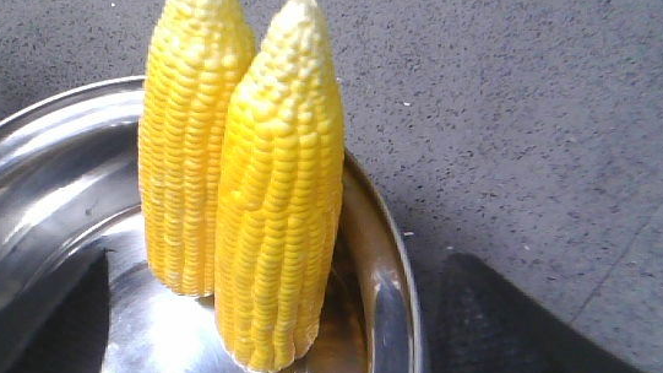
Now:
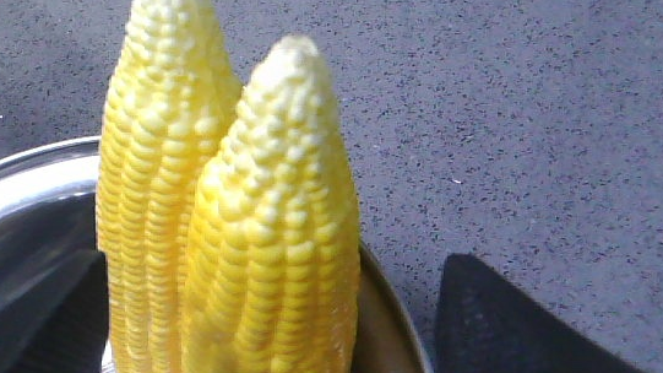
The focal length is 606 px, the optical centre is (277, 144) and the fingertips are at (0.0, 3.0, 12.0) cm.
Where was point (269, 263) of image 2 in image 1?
[288, 148]
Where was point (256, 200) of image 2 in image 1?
[279, 106]
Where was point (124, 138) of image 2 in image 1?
[171, 72]
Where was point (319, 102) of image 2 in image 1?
[319, 37]
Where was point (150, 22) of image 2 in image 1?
out of view
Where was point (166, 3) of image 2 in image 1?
out of view
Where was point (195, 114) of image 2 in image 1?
[222, 52]
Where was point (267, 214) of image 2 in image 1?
[286, 114]
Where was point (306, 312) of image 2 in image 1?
[312, 181]
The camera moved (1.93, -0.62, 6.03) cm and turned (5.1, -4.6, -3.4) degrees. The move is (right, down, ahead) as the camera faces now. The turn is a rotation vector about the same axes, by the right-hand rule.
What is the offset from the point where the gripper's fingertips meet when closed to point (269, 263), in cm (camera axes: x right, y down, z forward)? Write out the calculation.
Match in image 1: (288, 148)
Lens distortion: small
With the camera's turn undone = (288, 148) rotated by (-5.1, 4.6, 3.4) degrees = (335, 204)
Shift in x = 335 - 269 = 66 px
Pixels from centre = 335 - 277 = 58 px
Depth = (focal length · move right - pixels from centre · move ahead) / shift = (606 · 1.93 - 58 · 6.03) / 66 = (1169.58 - 349.74) / 66 = 819.84 / 66 = 12.4 cm
Right of the camera = (x - centre x) · depth / focal length = (269 - 277) · 12.4 / 606 = -0.2 cm
Down from the camera = (y - centre y) · depth / focal length = (263 - 144) · 12.4 / 606 = 2.4 cm
Offset = (right, down, depth) - fingertips = (-0.2, 2.4, 12.4) - (0.0, 3.0, 12.0) = (-0.2, -0.6, 0.4) cm
Is that point where the fingertips would close? maybe
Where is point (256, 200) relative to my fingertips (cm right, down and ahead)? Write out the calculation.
Match in image 1: (279, 106)
Lens distortion: small
With the camera's turn undone = (279, 106) rotated by (-5.1, 4.6, 3.4) degrees = (328, 162)
Shift in x = 328 - 256 = 72 px
Pixels from centre = 328 - 277 = 51 px
Depth = (focal length · move right - pixels from centre · move ahead) / shift = (606 · 1.93 - 51 · 6.03) / 72 = (1169.58 - 307.53) / 72 = 862.05 / 72 = 12.0 cm
Right of the camera = (x - centre x) · depth / focal length = (256 - 277) · 12.0 / 606 = -0.4 cm
Down from the camera = (y - centre y) · depth / focal length = (200 - 144) · 12.0 / 606 = 1.1 cm
Offset = (right, down, depth) - fingertips = (-0.4, 1.1, 12.0) - (0.0, 3.0, 12.0) = (-0.4, -1.9, 0.0) cm
Is that point where the fingertips would close? maybe
